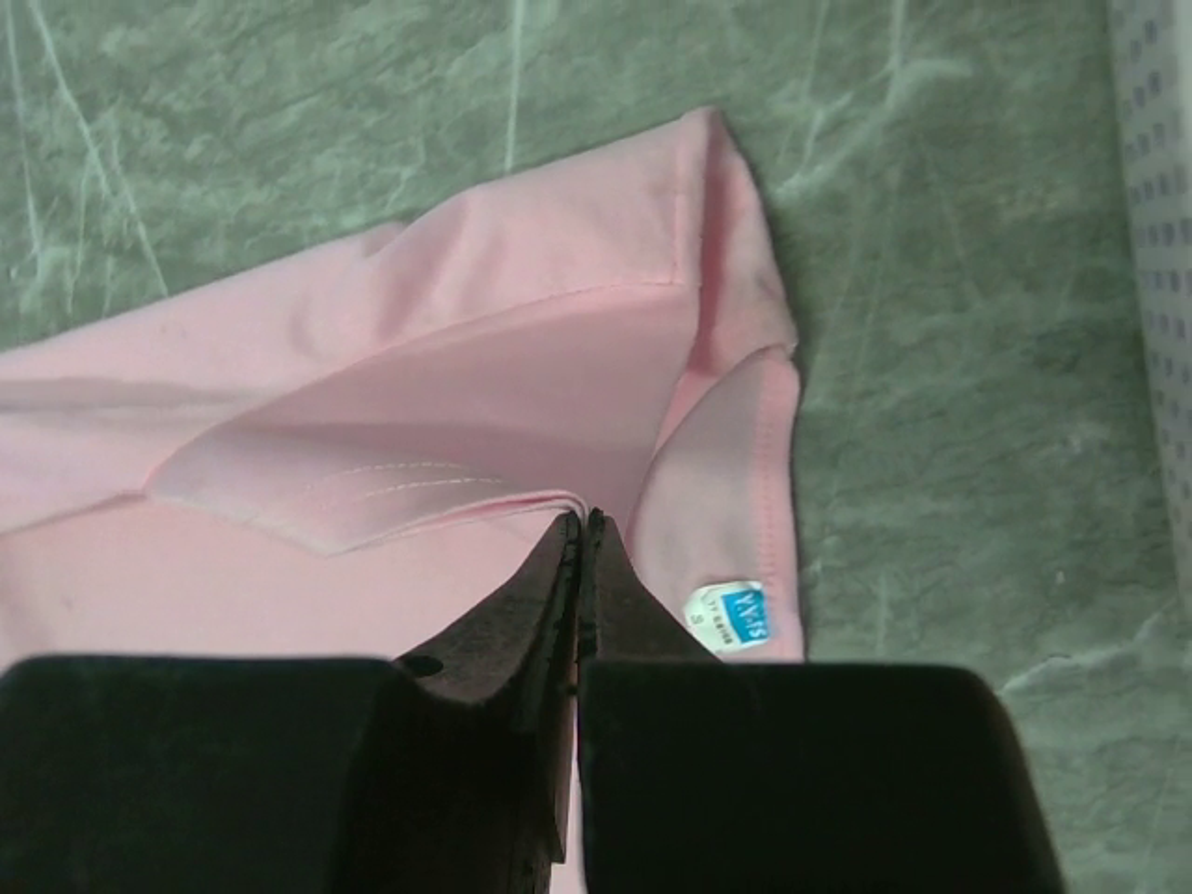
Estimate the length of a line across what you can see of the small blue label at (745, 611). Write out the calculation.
Physical span: about 1.8 cm
Edge pixels: (741, 592), (753, 640)
Span in pixels = sqrt((753 - 741)^2 + (640 - 592)^2) = 49 px
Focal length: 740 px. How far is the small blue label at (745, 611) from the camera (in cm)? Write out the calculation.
Depth = focal length * physical span / span in pixels = 740 * 1.8 / 49 = 27.2 cm
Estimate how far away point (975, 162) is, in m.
0.215
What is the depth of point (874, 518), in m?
0.241
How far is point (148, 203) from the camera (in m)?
0.274
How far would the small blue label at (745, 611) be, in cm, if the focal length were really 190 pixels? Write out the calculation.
Depth = focal length * physical span / span in pixels = 190 * 1.8 / 49 = 7.0 cm
